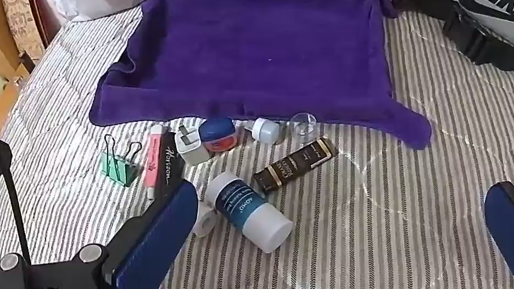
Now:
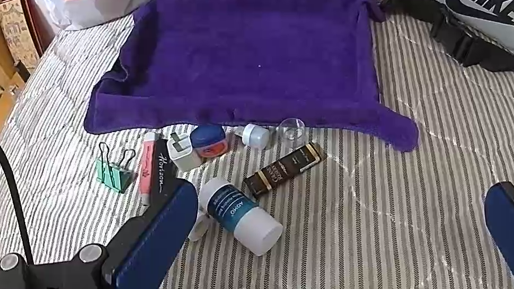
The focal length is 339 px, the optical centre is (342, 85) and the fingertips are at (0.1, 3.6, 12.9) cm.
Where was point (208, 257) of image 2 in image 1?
[215, 253]
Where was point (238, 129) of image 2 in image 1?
[248, 123]
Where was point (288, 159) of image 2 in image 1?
[298, 154]
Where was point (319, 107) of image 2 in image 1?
[331, 103]
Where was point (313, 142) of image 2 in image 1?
[325, 138]
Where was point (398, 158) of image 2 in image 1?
[410, 156]
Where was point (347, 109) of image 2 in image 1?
[359, 106]
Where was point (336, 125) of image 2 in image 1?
[348, 121]
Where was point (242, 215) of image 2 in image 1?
[251, 211]
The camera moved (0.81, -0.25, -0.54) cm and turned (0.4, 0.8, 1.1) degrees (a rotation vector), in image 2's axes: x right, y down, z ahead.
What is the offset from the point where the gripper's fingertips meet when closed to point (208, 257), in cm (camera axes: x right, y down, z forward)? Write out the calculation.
Same point in image 1: (215, 253)
Lens distortion: too large to triangulate
Estimated depth: about 26.0 cm
Right of the camera: about -12.0 cm
Down from the camera: about 15.5 cm
Offset = (right, down, depth) - fingertips = (-12.0, 15.5, 26.0) - (0.1, 3.6, 12.9) = (-12.1, 11.9, 13.1) cm
Would closing now pinch that exact spot? no
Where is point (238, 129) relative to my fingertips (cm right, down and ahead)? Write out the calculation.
Same point in image 1: (248, 123)
Lens distortion: small
Corrected for the turn = (248, 123) rotated by (-0.4, -0.8, -1.1) degrees = (244, 127)
Parallax in x = 244 - 238 = 6 px, too small to triangulate
Estimated depth: about 34.9 cm
Right of the camera: about -11.1 cm
Down from the camera: about 4.7 cm
Offset = (right, down, depth) - fingertips = (-11.1, 4.7, 34.9) - (0.1, 3.6, 12.9) = (-11.2, 1.1, 22.0) cm
Would closing now pinch that exact spot? no
